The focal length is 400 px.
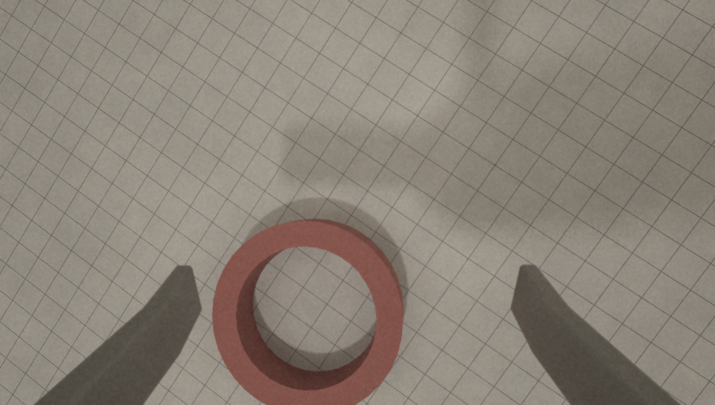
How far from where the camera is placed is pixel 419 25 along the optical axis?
0.749 feet

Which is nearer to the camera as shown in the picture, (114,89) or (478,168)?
(478,168)

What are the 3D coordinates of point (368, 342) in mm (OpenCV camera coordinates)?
(6, 81, 233)

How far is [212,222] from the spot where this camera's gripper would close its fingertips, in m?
0.140

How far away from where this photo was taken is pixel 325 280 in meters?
0.236

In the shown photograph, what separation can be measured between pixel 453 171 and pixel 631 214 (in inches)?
3.77

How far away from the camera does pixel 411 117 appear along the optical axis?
229mm

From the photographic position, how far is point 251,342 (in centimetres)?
22.8

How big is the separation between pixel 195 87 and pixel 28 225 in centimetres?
14.3

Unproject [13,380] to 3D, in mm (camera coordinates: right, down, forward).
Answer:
(-223, 115, 263)

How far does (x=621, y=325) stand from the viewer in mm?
216

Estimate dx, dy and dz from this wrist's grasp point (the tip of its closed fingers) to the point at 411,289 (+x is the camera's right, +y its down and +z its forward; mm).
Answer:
(31, 20, 93)

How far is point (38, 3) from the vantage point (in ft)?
0.849

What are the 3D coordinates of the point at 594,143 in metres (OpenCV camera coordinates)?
(0.128, -0.032, 0.217)

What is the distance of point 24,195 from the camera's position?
0.261 metres

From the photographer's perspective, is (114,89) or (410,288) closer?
(410,288)

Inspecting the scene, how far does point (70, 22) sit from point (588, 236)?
0.336m

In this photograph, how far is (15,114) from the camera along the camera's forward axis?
0.857 feet

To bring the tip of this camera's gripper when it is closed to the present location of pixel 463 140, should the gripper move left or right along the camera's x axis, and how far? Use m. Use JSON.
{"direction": "right", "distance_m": 0.060}

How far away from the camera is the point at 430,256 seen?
228 millimetres

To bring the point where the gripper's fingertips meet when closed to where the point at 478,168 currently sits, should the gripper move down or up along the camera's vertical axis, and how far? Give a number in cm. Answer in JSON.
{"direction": "up", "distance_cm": 4.8}

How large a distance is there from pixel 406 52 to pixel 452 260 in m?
0.120

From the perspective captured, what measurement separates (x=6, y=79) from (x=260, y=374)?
250 millimetres
